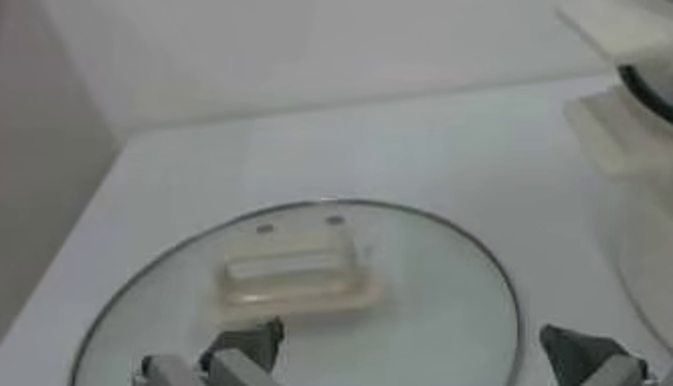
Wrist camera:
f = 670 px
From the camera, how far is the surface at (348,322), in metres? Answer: 0.433m.
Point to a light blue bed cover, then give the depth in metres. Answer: Not in the image.
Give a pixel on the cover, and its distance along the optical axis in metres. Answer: (407,304), 0.438m
